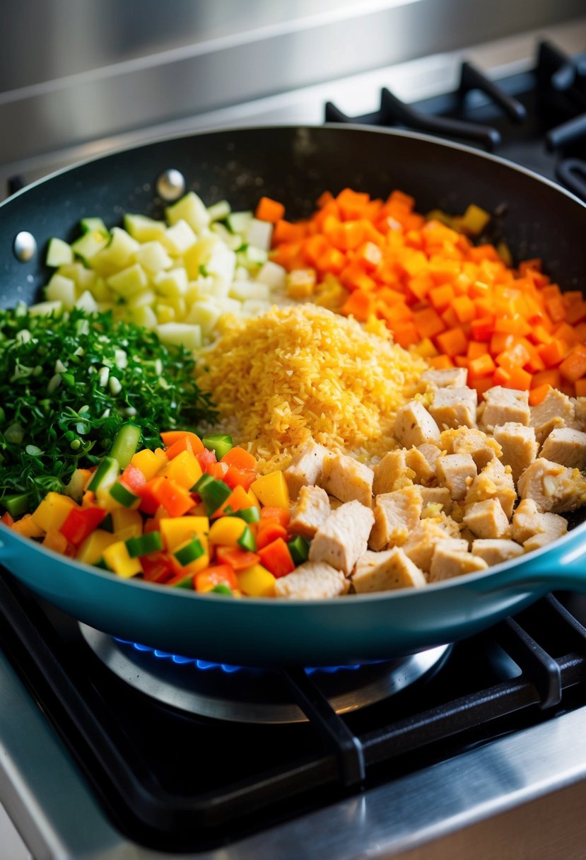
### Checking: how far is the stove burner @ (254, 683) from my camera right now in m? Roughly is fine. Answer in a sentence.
The camera depth at the stove burner @ (254, 683) is 0.66 metres.

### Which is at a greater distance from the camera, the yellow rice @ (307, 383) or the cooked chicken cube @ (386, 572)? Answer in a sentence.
Given the yellow rice @ (307, 383) and the cooked chicken cube @ (386, 572), the farther one from the lens is the yellow rice.

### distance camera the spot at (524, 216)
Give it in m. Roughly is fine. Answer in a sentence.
The range from the camera to the spot at (524, 216) is 0.87 metres.

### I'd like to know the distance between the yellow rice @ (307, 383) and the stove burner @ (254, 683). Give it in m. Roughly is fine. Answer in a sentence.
The vector from the yellow rice @ (307, 383) to the stove burner @ (254, 683) has a length of 0.17 metres.

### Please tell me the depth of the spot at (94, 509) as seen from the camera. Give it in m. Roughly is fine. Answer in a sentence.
The image puts the spot at (94, 509) at a depth of 0.66 metres.

